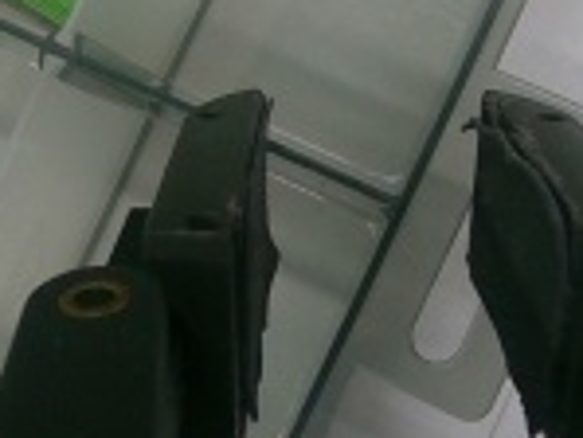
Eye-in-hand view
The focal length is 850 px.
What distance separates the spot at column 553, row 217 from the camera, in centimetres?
Maybe 7.6 cm.
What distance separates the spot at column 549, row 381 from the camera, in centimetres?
Maybe 7.8 cm.
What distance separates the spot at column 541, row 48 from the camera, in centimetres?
Maybe 14.0 cm.
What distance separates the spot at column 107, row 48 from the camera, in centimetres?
Maybe 12.0 cm.
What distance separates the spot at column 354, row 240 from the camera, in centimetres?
Maybe 14.3 cm.
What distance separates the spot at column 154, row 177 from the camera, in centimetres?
Maybe 14.8 cm.
